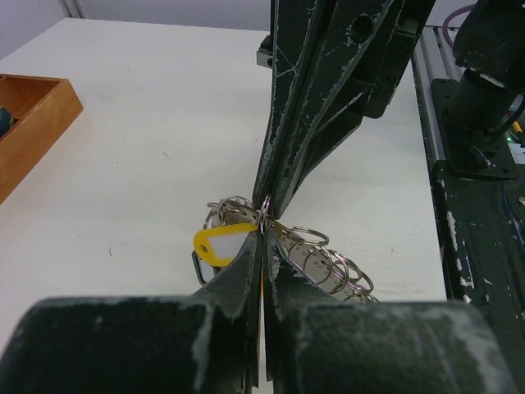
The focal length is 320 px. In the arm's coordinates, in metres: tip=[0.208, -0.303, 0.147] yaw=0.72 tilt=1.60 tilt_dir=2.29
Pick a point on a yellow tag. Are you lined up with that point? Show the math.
Yellow tag: pixel (217, 245)
Where the gripper would land if it went straight down: (262, 237)
Gap right in the image ≈ -0.023 m
Gap up in the image ≈ 0.004 m
Image right, in the arm's axes = (cos(yaw), sin(yaw)) = (cos(0.72), sin(0.72)) = (0.752, 0.659)
Image up, in the arm's axes = (-sin(yaw), cos(yaw)) = (-0.659, 0.752)
Move = gap right × image right + gap up × image up = -0.023 × (0.752, 0.659) + 0.004 × (-0.659, 0.752) = (-0.020, -0.012) m
Goal = tip + move = (0.208, -0.303) + (-0.020, -0.012) = (0.188, -0.315) m
Length of the move = √((-0.020)² + (-0.012)²) = 0.023 m
Lined up (within 0.02 m)? 0.023 ≥ 0.02, so no
